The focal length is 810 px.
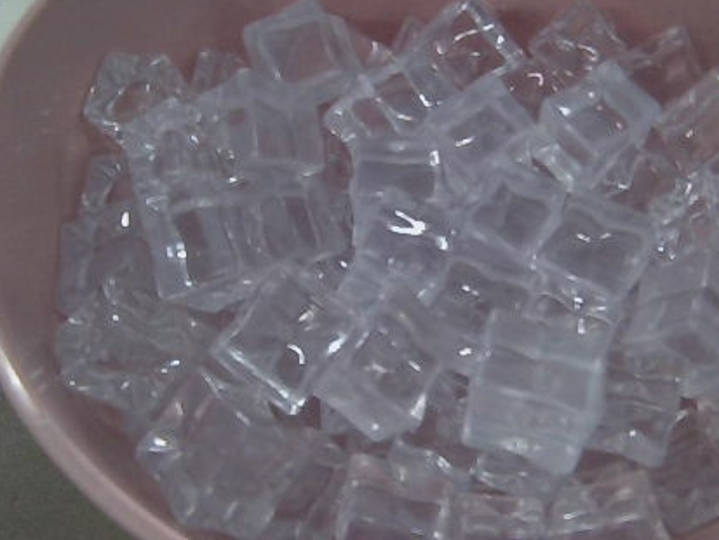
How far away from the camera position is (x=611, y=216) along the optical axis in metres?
0.19

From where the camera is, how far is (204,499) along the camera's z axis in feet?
0.49

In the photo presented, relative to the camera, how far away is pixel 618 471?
0.17m

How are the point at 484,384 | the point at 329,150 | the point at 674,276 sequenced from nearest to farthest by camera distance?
the point at 484,384, the point at 674,276, the point at 329,150

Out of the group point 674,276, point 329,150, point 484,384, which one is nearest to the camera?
point 484,384

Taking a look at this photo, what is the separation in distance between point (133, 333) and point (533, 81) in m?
0.12

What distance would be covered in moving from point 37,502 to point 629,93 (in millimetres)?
188

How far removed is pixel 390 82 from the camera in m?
0.21

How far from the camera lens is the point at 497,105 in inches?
8.14

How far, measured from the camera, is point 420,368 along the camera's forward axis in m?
0.17

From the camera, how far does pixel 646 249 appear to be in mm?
188

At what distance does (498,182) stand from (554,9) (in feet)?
0.23

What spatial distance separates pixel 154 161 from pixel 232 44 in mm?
49

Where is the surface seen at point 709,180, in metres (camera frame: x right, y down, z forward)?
(0.085, -0.022, 0.194)

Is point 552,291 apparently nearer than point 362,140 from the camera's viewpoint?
Yes

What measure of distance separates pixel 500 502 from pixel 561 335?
0.04 metres

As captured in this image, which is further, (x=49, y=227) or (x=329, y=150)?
(x=329, y=150)

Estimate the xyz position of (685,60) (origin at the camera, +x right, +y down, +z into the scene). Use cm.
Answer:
(8.7, -5.6, 21.6)

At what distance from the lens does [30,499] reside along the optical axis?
21.5 cm

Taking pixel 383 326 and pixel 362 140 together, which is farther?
pixel 362 140

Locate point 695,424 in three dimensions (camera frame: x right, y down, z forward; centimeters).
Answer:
(7.3, 3.3, 17.3)

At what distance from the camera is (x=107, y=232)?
0.18 meters

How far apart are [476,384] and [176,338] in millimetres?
63
